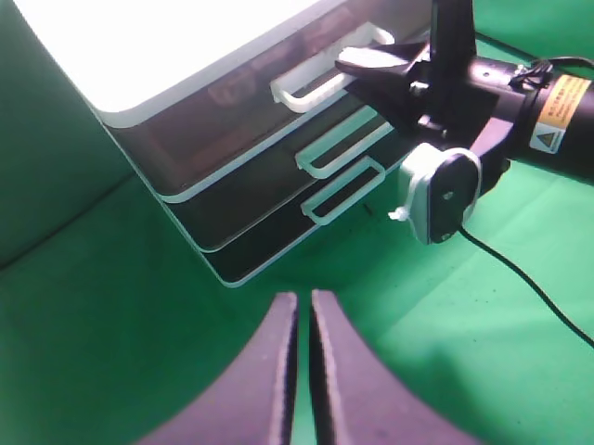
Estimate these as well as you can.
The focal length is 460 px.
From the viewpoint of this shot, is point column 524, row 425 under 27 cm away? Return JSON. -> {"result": false}
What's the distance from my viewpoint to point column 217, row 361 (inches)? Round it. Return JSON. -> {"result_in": 19}
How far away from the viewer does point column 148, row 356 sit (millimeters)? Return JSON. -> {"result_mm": 506}
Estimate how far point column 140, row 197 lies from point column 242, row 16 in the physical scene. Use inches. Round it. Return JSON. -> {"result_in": 14}
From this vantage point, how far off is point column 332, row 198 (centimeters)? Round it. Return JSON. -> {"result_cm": 52}
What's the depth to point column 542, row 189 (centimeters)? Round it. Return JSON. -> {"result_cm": 55}
